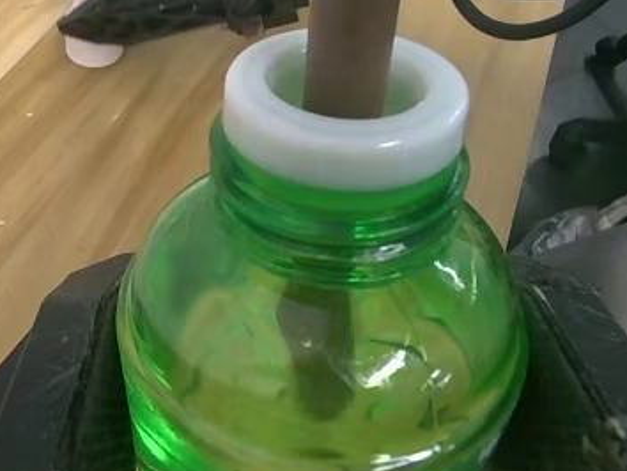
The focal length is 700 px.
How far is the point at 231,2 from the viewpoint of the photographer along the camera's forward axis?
0.28 meters

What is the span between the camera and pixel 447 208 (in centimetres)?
6.5

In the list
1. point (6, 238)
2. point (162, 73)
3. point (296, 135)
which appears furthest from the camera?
point (162, 73)

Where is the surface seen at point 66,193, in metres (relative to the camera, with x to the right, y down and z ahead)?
(-0.105, -0.018, 0.286)

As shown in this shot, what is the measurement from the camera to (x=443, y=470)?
69 millimetres

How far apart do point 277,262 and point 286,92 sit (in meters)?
0.02

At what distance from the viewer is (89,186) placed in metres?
0.29

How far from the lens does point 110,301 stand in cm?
7.5

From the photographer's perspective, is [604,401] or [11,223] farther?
[11,223]

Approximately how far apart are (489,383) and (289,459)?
21 millimetres

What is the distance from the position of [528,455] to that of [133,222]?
0.760ft

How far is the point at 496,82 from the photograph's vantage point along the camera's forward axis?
0.38m

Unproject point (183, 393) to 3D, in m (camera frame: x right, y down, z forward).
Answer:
(-0.013, 0.015, 0.067)

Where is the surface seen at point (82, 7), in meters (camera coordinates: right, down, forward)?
(-0.108, -0.107, 0.314)

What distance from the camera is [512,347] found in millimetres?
73

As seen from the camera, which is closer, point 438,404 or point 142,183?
point 438,404

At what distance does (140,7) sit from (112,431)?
267 millimetres

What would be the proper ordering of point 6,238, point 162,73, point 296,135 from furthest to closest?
point 162,73 → point 6,238 → point 296,135

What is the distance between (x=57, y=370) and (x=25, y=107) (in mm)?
279

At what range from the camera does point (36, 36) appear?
0.34 m

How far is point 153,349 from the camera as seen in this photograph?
68mm

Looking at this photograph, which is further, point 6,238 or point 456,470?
point 6,238
